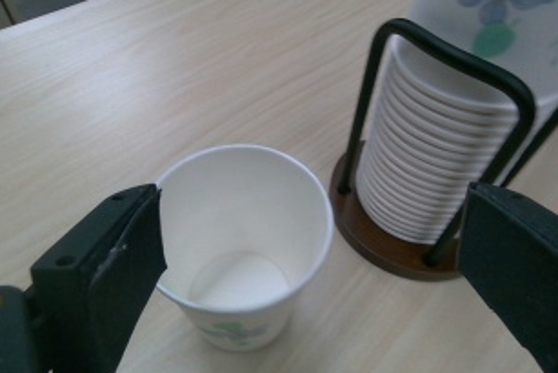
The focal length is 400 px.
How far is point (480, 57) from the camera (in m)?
0.14
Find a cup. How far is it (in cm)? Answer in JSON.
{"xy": [246, 239], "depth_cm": 21.8}
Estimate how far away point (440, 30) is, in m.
0.14
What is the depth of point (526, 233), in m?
0.07
